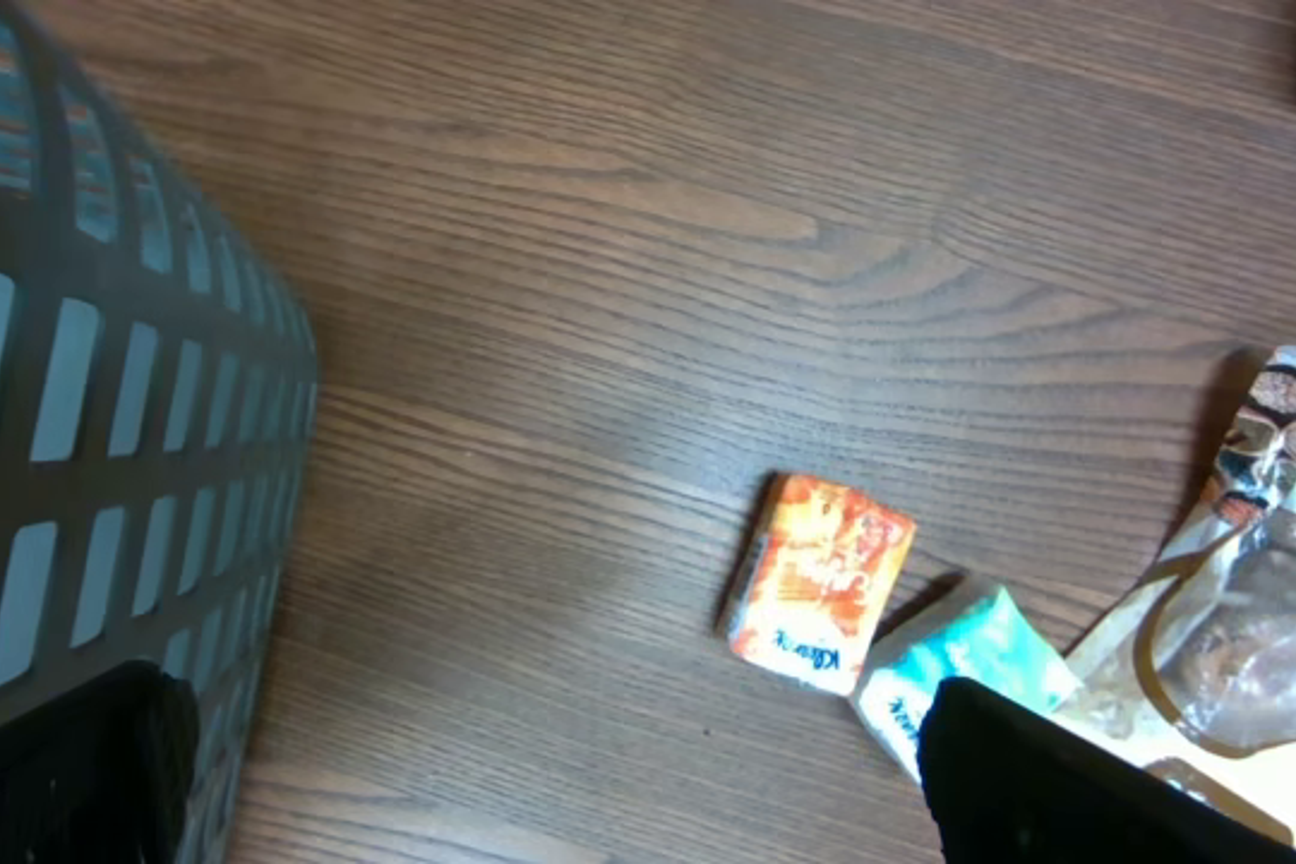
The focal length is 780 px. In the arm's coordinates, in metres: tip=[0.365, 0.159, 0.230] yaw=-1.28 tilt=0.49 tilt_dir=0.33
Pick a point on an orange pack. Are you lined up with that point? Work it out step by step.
Orange pack: pixel (817, 577)
Spot straight below the gripper: (558, 531)
Offset right in the image ≈ 0.101 m
Offset up in the image ≈ -0.015 m
Image right, in the arm's axes = (cos(yaw), sin(yaw)) = (cos(-1.28), sin(-1.28)) = (0.287, -0.958)
Image up, in the arm's axes = (-sin(yaw), cos(yaw)) = (0.958, 0.287)
Move = offset right × image right + offset up × image up = 0.101 × (0.287, -0.958) + (-0.015) × (0.958, 0.287) = (0.015, -0.101) m
Goal = tip + move = (0.365, 0.159) + (0.015, -0.101) = (0.380, 0.058) m
Distance to move = √(0.015² + (-0.101)²) = 0.102 m
Lined up (within 0.02 m)? 0.102 ≥ 0.02, so no
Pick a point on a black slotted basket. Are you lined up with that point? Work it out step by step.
Black slotted basket: pixel (54, 399)
Spot straight below the gripper: (558, 531)
Offset right in the image ≈ -0.077 m
Offset up in the image ≈ 0.039 m
Image right, in the arm's axes = (cos(yaw), sin(yaw)) = (cos(-1.28), sin(-1.28)) = (0.287, -0.958)
Image up, in the arm's axes = (-sin(yaw), cos(yaw)) = (0.958, 0.287)
Move = offset right × image right + offset up × image up = -0.077 × (0.287, -0.958) + 0.039 × (0.958, 0.287) = (0.015, 0.085) m
Goal = tip + move = (0.365, 0.159) + (0.015, 0.085) = (0.380, 0.244) m
Distance to move = √(0.015² + 0.085²) = 0.086 m
Lined up (within 0.02 m)? 0.086 ≥ 0.02, so no
